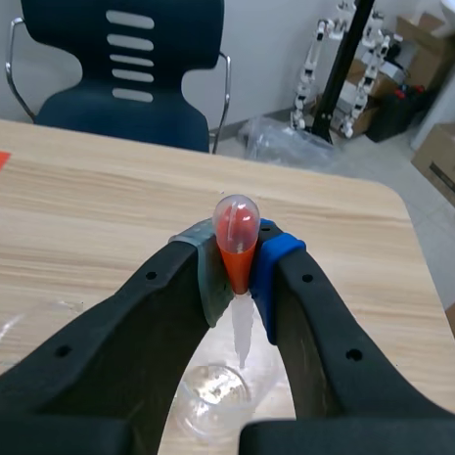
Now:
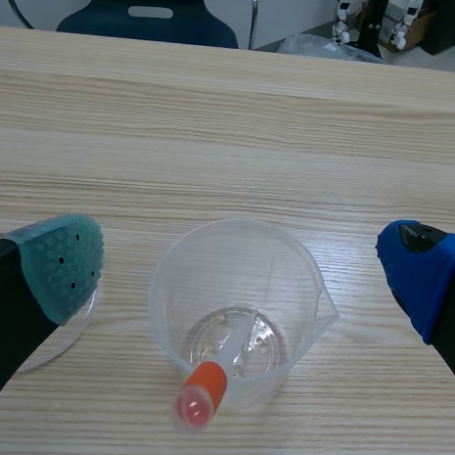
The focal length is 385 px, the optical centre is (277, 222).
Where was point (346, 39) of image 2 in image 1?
[302, 125]
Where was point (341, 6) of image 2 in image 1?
[298, 97]
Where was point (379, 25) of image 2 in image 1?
[330, 116]
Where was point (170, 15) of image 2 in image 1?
[150, 99]
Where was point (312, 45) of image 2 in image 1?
[272, 128]
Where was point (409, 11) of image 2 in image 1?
[356, 107]
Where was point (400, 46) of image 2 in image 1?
[348, 134]
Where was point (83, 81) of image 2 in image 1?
[94, 176]
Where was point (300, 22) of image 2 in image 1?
[263, 106]
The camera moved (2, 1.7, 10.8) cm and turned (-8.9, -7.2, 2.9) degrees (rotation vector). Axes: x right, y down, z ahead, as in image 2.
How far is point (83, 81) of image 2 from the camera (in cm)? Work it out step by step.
Same point in image 1: (94, 176)
Lens distortion: small
Corrected for the turn = (94, 176) rotated by (8.9, 7.2, -2.9) degrees = (143, 126)
Disparity in x = 143 − 83 = 60 px
Pixels from centre = 143 − 277 = -134 px
Depth = (focal length × move right − pixels from centre × move ahead) ÷ disparity = (385 × 2 − (-134) × 10.8) ÷ 60 = (770 − (-1447.2)) ÷ 60 = 2217.2 ÷ 60 = 37.0 cm
